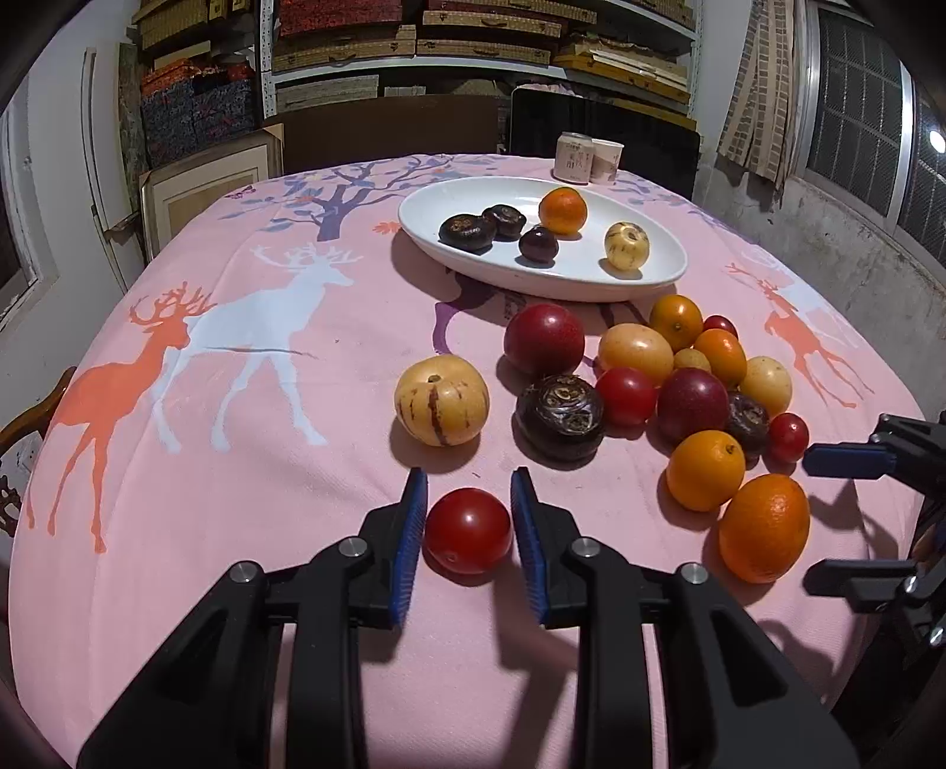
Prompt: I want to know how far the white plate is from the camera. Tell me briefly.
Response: It's 206 mm away.

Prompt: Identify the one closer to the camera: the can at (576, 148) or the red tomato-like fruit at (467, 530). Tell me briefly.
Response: The red tomato-like fruit is closer to the camera.

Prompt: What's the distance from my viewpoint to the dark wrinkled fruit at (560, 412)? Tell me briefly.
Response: 148 mm from the camera.

